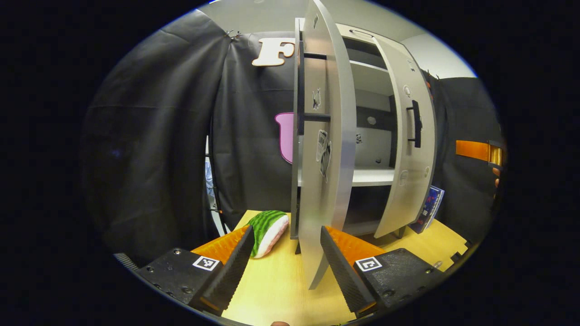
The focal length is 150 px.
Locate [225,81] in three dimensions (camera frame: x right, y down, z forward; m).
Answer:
(-0.311, -0.463, 0.547)

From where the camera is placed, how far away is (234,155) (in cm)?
64.6

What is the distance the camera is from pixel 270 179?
2.252ft

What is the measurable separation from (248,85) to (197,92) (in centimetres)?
25.0

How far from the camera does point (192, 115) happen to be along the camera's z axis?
17.70 inches

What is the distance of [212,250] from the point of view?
0.258 feet

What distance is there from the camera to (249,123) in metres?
0.631

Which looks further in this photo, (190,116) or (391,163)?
(391,163)

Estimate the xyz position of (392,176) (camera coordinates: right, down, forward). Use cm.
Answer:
(35.1, 4.2, 40.2)

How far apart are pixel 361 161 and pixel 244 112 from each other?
0.610 metres

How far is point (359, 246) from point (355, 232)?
35.3 centimetres

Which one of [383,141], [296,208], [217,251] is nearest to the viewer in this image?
[217,251]

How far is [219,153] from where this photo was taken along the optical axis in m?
0.612

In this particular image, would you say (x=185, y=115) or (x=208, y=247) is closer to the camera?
(x=208, y=247)

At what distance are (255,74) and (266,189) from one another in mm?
663

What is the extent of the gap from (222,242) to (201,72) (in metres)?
0.691

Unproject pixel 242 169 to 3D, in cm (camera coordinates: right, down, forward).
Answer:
(-22.6, 2.3, 67.6)

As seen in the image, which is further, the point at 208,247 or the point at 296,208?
the point at 296,208

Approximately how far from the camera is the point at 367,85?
483 mm

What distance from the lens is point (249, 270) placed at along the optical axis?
1.023 feet

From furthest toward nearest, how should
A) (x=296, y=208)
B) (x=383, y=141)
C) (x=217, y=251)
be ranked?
1. (x=383, y=141)
2. (x=296, y=208)
3. (x=217, y=251)

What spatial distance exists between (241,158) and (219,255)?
625mm

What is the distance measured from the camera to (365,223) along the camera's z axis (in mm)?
401
